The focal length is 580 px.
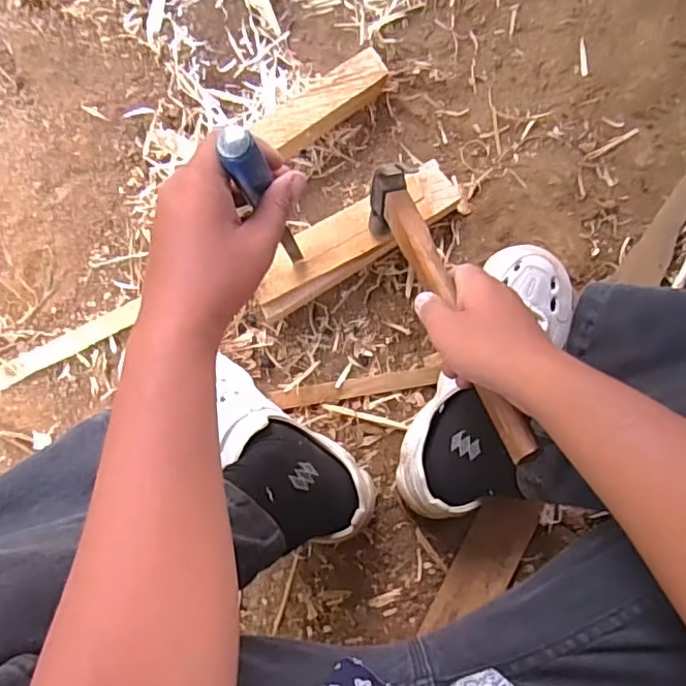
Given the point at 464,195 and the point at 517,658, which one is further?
the point at 464,195

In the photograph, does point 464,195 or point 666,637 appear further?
point 464,195

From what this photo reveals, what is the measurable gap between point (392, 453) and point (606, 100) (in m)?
0.443

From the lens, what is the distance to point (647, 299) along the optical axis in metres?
0.422

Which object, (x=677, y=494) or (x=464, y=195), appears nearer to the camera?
(x=677, y=494)

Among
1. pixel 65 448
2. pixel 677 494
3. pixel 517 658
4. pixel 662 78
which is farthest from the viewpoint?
pixel 662 78

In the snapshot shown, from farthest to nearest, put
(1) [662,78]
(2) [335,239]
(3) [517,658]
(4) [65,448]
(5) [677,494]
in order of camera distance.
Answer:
(1) [662,78], (2) [335,239], (4) [65,448], (3) [517,658], (5) [677,494]

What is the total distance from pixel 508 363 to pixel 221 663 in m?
0.231

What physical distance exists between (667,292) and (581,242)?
0.749 ft

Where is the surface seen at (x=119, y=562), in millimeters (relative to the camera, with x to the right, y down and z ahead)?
(-105, 103, 273)

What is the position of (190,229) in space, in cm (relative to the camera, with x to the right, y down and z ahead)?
(-9.0, -6.7, 34.4)

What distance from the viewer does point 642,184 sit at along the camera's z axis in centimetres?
63.1

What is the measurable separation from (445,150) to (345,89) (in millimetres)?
128

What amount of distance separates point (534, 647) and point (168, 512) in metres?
0.223

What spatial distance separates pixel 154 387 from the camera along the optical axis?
12.48 inches

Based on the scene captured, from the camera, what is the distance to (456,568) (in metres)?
0.609

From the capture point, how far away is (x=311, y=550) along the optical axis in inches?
24.03

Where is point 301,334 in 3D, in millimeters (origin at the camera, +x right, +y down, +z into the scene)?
(-44, -9, 612)

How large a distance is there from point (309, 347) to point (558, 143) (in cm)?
34.5

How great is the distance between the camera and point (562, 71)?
63.1cm

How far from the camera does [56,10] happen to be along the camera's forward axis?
2.152 feet

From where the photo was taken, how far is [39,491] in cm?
40.9

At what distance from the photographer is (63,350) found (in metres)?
0.594
